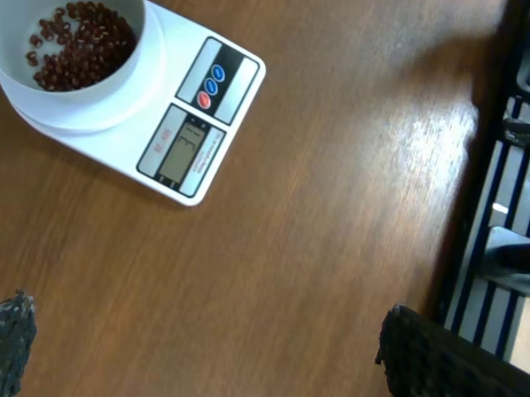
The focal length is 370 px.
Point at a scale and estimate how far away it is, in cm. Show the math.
Location: (161, 132)
Edge pixels: (90, 156), (163, 8)
Size in pixels = sqrt((163 - 90)**2 + (156 - 8)**2) = 165 px
Actual size ~ 15.3 cm
Depth = focal length * actual size / size in pixels = 370 * 15.3 / 165 = 34.3 cm
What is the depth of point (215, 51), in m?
0.339
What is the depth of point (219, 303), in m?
0.321
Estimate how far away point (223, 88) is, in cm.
33.6
